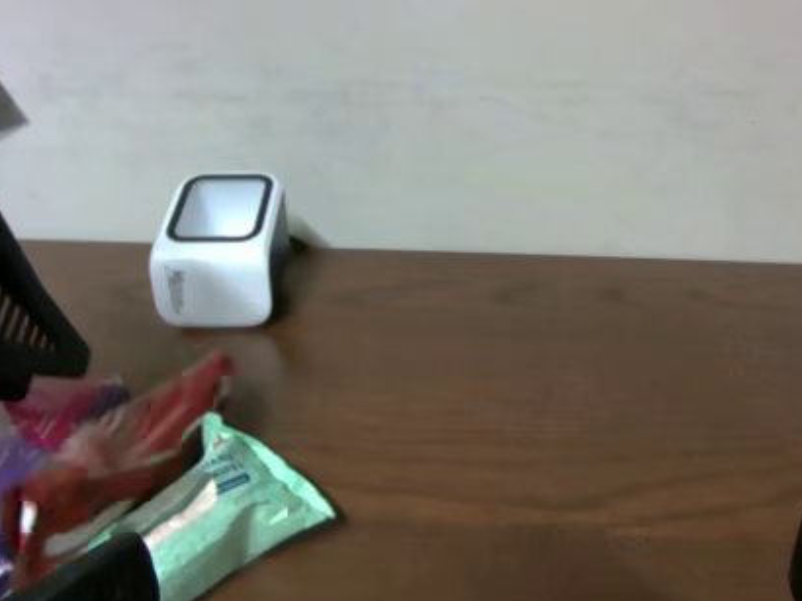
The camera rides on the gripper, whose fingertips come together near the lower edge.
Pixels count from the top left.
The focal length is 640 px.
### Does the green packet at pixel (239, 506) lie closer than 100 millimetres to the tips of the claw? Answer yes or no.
no

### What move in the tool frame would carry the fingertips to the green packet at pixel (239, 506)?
left by 96 millimetres, down by 105 millimetres, forward by 150 millimetres

